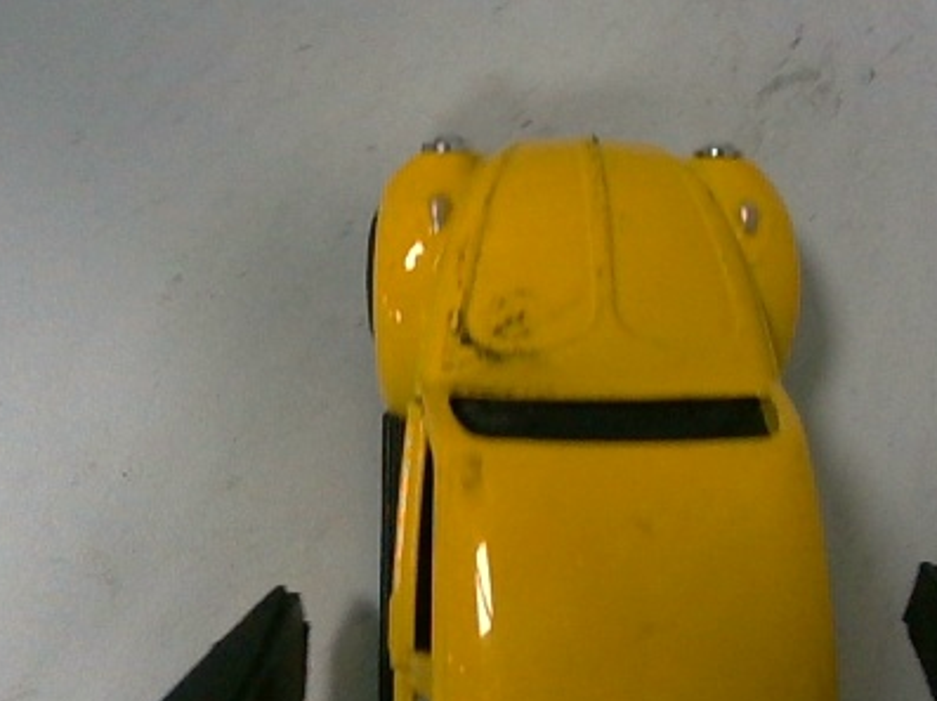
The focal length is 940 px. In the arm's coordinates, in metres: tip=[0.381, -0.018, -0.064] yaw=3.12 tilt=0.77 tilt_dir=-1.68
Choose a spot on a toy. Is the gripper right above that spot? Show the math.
Toy: at (598, 591)
Where the gripper would land: (565, 597)
Error right in the picture ≈ 0.000 m
Error up in the picture ≈ 0.000 m
Picture right, in the arm's axes = (cos(yaw), sin(yaw)) = (cos(3.12), sin(3.12)) = (-1.000, 0.022)
Picture up, in the arm's axes = (-sin(yaw), cos(yaw)) = (-0.022, -1.000)
Move = error right * picture right + error up * picture up = 0.000 * (-1.000, 0.022) + 0.000 * (-0.022, -1.000) = (0.000, 0.000) m
Goal = tip + move = (0.381, -0.018) + (0.000, 0.000) = (0.381, -0.018) m
Distance to move = sqrt(0.000^2 + 0.000^2) = 0.000 m
Lined up (within 0.02 m)? 0.000 < 0.02, so yes
